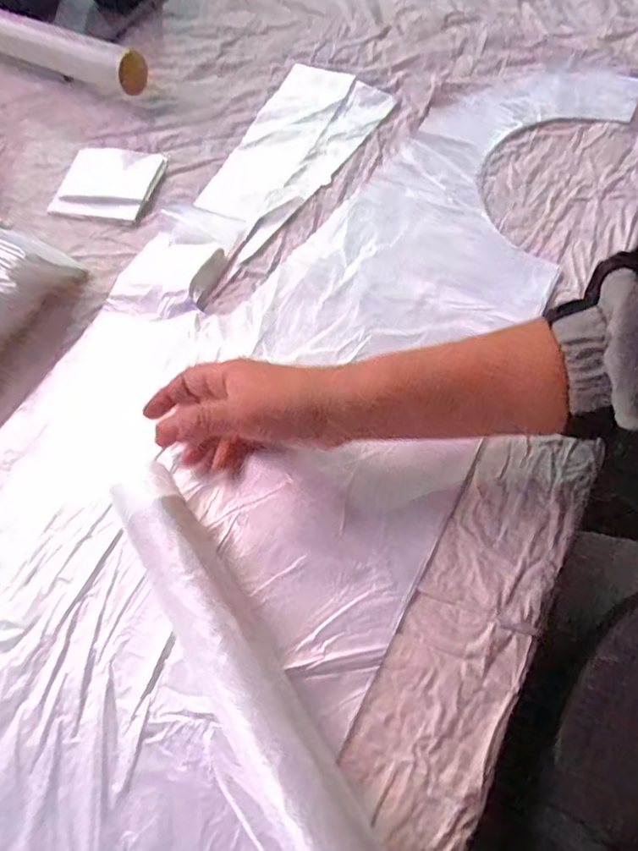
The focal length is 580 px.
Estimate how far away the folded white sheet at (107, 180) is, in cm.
53.5
